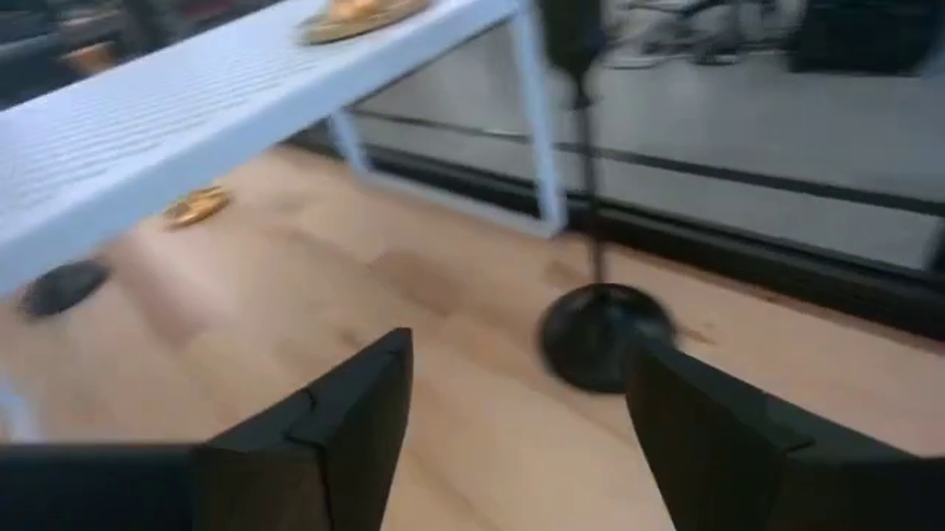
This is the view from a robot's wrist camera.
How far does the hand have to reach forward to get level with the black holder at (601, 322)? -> 0.117 metres
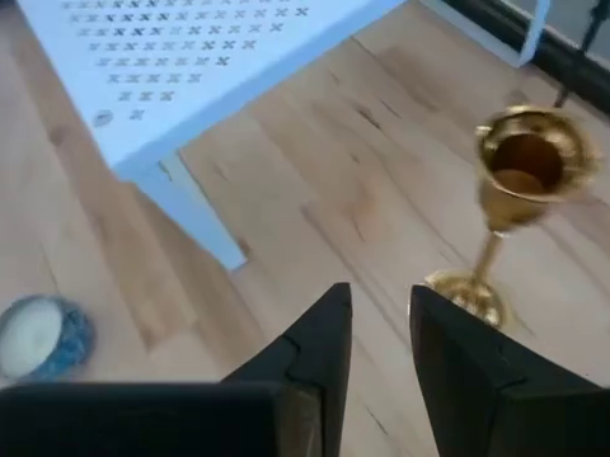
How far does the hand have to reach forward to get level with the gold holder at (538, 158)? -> 0.026 metres
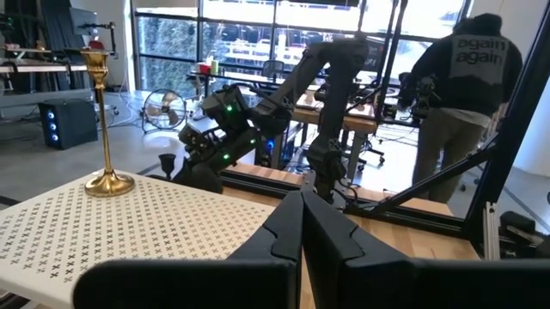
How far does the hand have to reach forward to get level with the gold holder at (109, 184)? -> 0.279 metres
